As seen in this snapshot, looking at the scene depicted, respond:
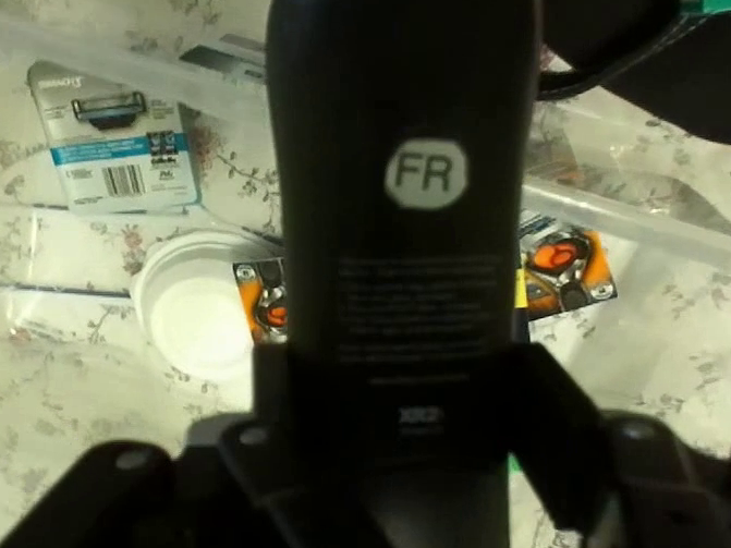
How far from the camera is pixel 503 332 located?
15.2 centimetres

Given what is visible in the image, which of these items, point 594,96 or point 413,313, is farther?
point 594,96

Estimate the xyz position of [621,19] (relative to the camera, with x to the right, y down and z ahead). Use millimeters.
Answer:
(134, -135, 452)

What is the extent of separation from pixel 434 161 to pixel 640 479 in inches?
2.26

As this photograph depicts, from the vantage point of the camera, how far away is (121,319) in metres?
0.638

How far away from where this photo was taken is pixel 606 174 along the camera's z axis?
559 millimetres

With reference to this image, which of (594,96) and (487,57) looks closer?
(487,57)

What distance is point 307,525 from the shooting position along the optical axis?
9.4 cm

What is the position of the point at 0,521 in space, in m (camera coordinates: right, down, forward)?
(-0.365, 0.248, 0.754)

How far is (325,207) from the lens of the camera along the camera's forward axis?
137 millimetres

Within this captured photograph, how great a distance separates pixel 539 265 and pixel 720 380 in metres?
0.160

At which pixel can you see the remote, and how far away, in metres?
(410,64), 0.129 metres

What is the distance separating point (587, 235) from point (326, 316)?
44.8 cm

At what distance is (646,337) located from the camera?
603 millimetres

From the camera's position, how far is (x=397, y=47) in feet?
0.419

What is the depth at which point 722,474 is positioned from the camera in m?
0.129

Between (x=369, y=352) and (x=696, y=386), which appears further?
(x=696, y=386)

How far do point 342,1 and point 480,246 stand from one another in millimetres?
47
